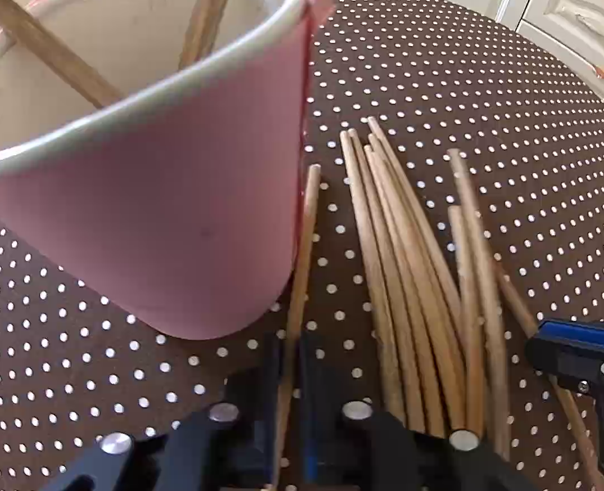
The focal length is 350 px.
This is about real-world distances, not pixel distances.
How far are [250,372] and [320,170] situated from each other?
0.338ft

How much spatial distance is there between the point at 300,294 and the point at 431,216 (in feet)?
0.244

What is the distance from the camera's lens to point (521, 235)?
156 mm

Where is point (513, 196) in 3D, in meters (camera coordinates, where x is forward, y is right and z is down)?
(0.167, 0.119, -0.029)

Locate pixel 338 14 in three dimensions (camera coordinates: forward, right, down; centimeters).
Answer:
(23.6, 3.2, -18.8)

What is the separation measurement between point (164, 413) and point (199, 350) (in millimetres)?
29

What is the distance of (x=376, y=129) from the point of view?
176 mm

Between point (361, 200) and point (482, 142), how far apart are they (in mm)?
96

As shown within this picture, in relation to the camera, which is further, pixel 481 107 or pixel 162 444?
pixel 481 107

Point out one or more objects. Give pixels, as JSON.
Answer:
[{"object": "pink cup", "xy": [146, 196]}]

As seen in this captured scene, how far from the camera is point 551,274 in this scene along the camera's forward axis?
14.8 centimetres

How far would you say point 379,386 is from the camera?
12.5 centimetres

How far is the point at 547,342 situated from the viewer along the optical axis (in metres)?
0.115

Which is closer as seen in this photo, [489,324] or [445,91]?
[489,324]

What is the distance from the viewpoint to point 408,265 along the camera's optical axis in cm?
14.2

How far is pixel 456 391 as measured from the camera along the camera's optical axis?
0.117m

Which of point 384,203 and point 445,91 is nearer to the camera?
point 384,203

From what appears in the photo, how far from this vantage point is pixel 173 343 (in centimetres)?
12.7
